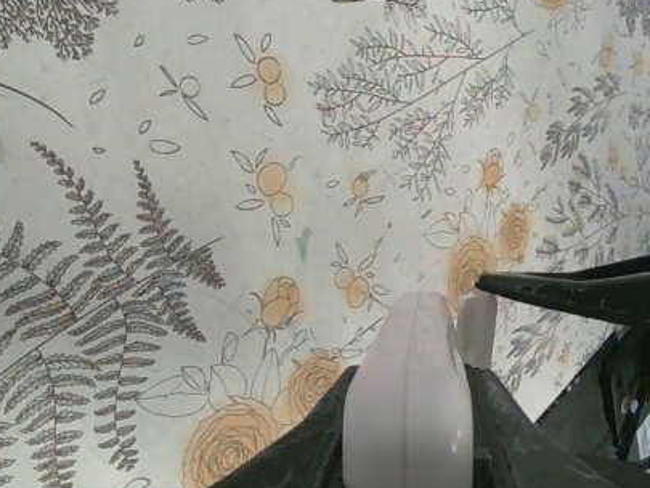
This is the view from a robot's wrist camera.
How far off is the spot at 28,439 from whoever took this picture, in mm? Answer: Close to 201 mm.
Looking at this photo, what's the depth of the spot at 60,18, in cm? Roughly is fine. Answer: 20 cm or so.
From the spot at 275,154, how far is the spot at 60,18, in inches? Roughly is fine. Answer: roughly 3 in
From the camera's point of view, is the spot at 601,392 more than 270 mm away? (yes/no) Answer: yes
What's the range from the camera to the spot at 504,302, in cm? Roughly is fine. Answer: I'd estimate 35 cm.
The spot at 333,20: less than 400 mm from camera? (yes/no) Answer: yes
